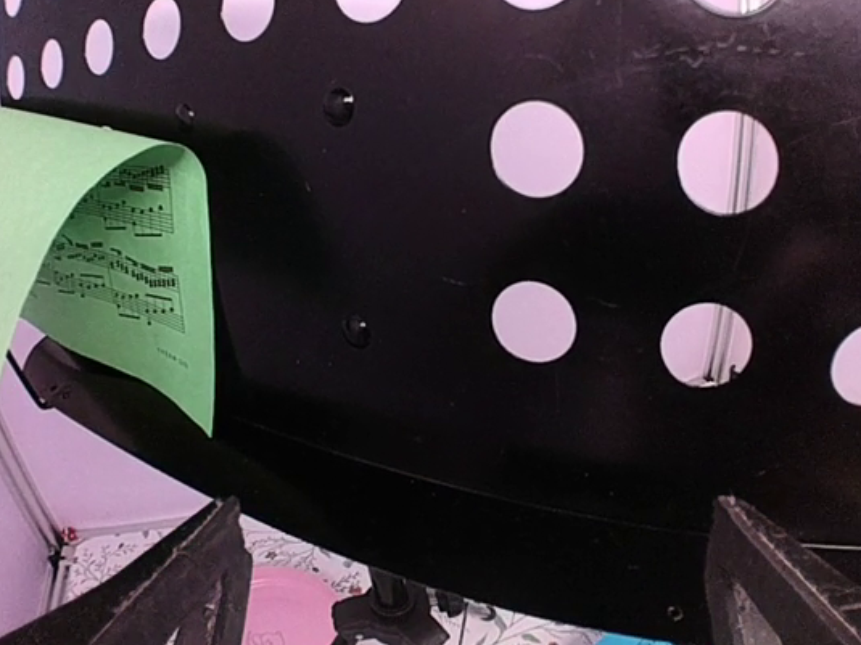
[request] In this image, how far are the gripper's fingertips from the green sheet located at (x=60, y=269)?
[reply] 0.240 meters.
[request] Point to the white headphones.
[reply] Not found.
